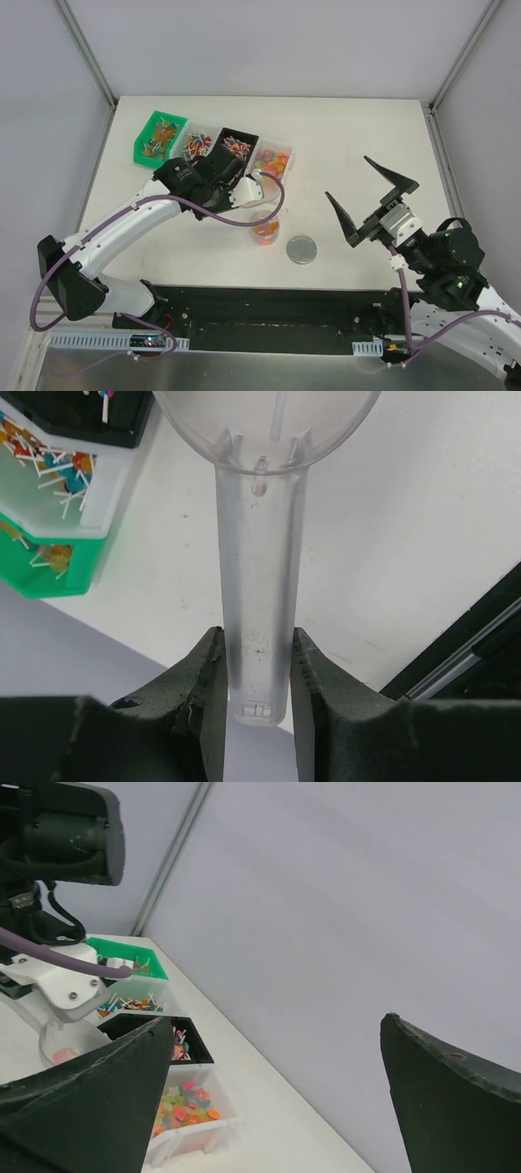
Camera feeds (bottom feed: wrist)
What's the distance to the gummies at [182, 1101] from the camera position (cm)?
59.3 cm, roughly.
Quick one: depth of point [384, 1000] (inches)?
That's 27.5 in.
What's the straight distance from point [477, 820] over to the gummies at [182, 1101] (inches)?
Roughly 27.8 in.
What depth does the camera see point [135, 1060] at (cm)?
About 11.1 cm.
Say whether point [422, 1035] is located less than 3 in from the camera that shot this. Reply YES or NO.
NO
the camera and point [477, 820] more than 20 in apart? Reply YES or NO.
YES
